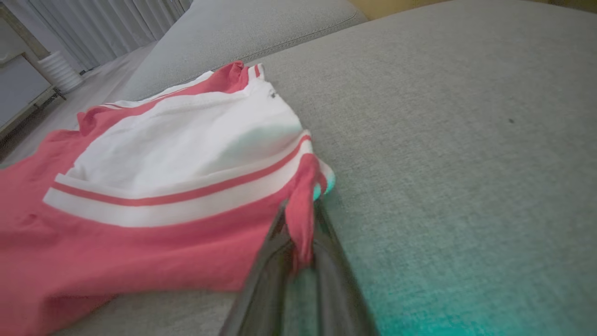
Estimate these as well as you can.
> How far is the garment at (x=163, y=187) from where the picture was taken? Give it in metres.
0.106 m
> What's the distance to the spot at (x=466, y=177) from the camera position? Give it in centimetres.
9.5 cm
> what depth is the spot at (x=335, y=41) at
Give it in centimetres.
23.7 cm
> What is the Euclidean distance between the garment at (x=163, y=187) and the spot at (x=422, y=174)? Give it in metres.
0.117 m
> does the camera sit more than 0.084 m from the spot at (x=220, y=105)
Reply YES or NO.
YES
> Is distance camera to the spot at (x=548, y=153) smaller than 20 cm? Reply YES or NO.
YES
